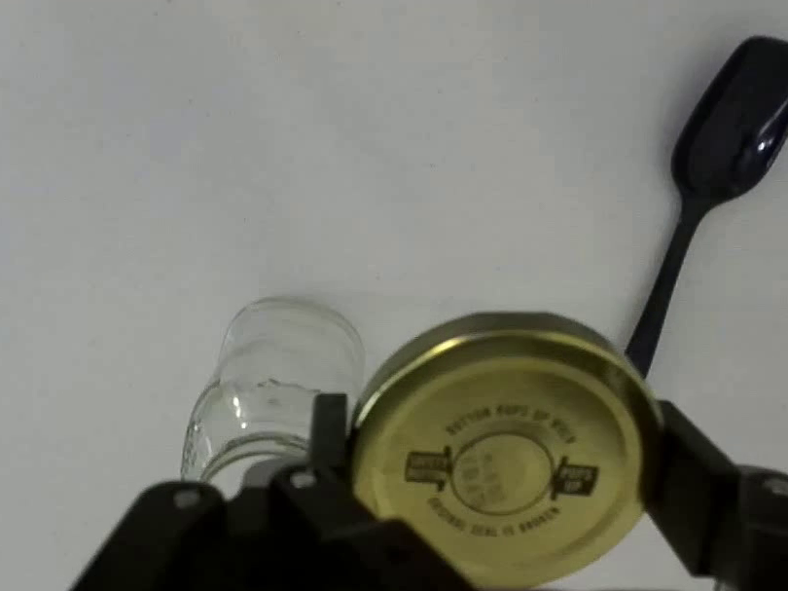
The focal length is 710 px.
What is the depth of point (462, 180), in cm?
39.8
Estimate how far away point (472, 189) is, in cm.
40.0
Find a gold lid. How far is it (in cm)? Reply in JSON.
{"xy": [508, 417], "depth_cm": 13.6}
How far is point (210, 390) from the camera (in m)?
0.32
